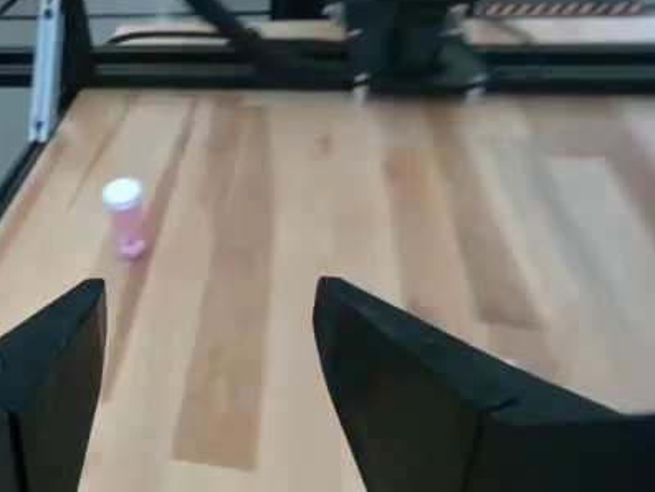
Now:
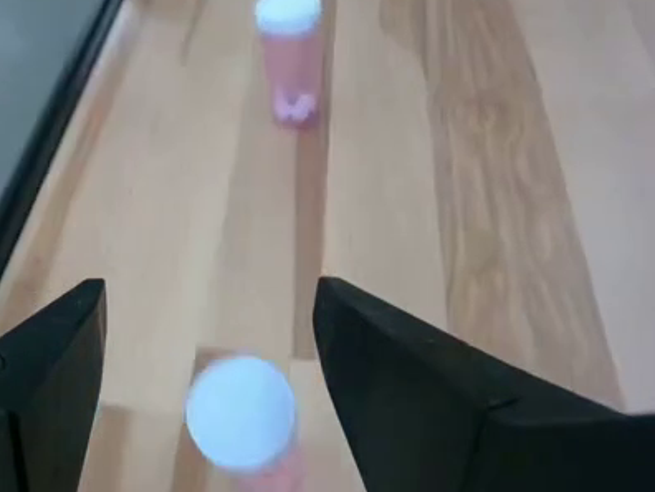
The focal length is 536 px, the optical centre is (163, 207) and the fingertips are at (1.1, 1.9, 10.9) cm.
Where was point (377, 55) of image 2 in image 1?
[190, 218]
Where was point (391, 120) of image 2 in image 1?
[187, 261]
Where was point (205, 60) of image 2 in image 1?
[86, 208]
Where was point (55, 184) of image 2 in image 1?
out of view
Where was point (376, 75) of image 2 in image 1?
[186, 231]
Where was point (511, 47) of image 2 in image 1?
[267, 223]
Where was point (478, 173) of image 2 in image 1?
[226, 298]
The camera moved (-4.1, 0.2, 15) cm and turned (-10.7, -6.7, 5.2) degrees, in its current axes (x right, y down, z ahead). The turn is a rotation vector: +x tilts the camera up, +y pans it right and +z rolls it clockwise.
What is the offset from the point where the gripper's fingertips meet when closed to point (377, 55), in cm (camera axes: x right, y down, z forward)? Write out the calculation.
Match in image 1: (190, 218)
Lens distortion: small
With the camera's turn undone = (190, 218) rotated by (10.7, 6.7, -5.2) degrees = (251, 111)
Shift in x = 251 - 377 = -126 px
Pixels from centre = 251 - 163 = 88 px
Depth = (focal length × move right - pixels from centre × move ahead) / shift = (536 × (-4.1) - 88 × 15) / (-126) = (-2197.6 - 1320) / (-126) = -3517.6 / (-126) = 27.9 cm
Right of the camera ≈ 11.3 cm
Down from the camera ≈ -8.0 cm
From the fingertips = (right, down, depth) - fingertips = (11.3, -8.0, 27.9) - (1.1, 1.9, 10.9) = (10.2, -9.9, 17.0) cm
Would the fingertips close on that exact spot? no
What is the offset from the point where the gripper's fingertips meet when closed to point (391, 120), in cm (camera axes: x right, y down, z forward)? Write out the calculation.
Match in image 1: (187, 261)
Lens distortion: small
With the camera's turn undone = (187, 261) rotated by (10.7, 6.7, -5.2) degrees = (251, 155)
Shift in x = 251 - 391 = -140 px
Pixels from centre = 251 - 163 = 88 px
Depth = (focal length × move right - pixels from centre × move ahead) / shift = (536 × (-4.1) - 88 × 15) / (-140) = (-2197.6 - 1320) / (-140) = -3517.6 / (-140) = 25.1 cm
Right of the camera = (x - centre x) × depth / focal length = (391 - 163) × 25.1 / 536 = 10.7 cm
Down from the camera = (y - centre y) × depth / focal length = (120 - 207) × 25.1 / 536 = -4.1 cm
From the fingertips = (right, down, depth) - fingertips = (10.7, -4.1, 25.1) - (1.1, 1.9, 10.9) = (9.6, -6.0, 14.2) cm
Would the fingertips close on that exact spot? no
